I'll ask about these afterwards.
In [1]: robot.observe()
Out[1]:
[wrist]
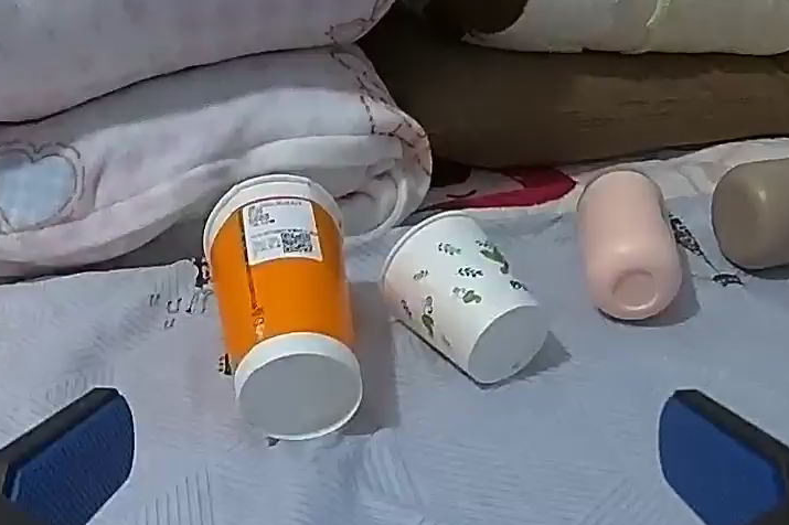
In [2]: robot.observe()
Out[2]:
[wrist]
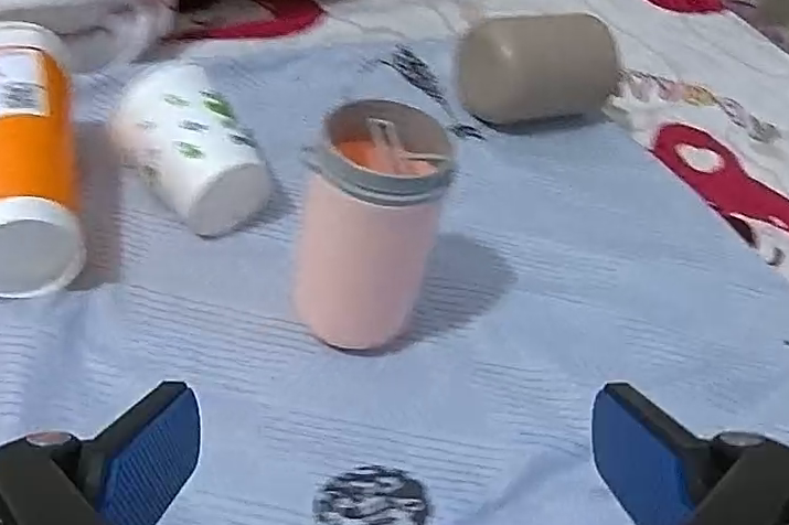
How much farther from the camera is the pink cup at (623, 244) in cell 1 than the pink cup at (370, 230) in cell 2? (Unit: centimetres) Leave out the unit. 13.4
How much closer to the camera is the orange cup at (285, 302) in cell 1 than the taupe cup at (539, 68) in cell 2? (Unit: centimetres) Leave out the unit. 16.7
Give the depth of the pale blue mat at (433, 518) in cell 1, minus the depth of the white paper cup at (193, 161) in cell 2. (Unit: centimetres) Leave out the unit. -7.0
